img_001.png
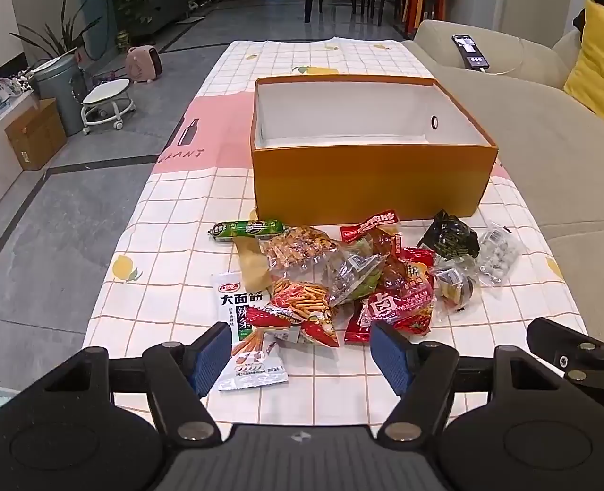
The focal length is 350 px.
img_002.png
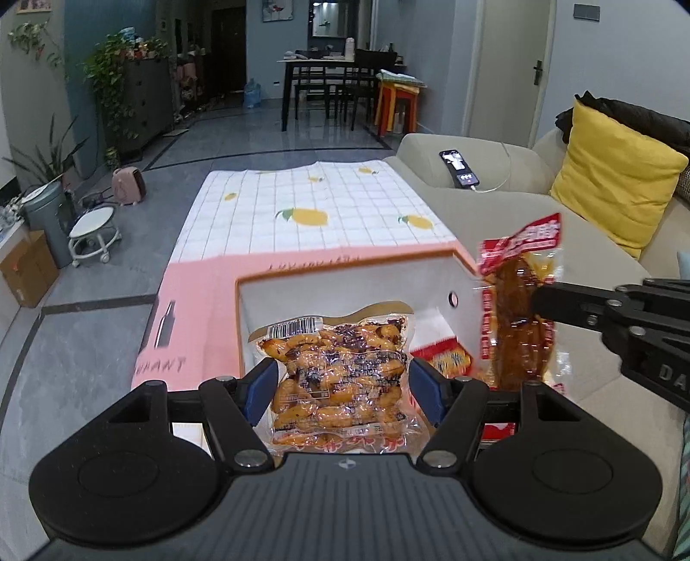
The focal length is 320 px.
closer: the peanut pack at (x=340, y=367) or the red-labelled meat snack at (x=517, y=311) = the peanut pack
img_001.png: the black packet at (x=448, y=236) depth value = 39.5 cm
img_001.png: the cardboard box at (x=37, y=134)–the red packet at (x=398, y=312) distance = 169.3 cm
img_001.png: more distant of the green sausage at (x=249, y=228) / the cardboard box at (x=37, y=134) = the cardboard box
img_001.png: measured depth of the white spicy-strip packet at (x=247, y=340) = 32.4 cm
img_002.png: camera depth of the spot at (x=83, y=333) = 87.7 cm
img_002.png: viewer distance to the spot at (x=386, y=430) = 13.4 cm
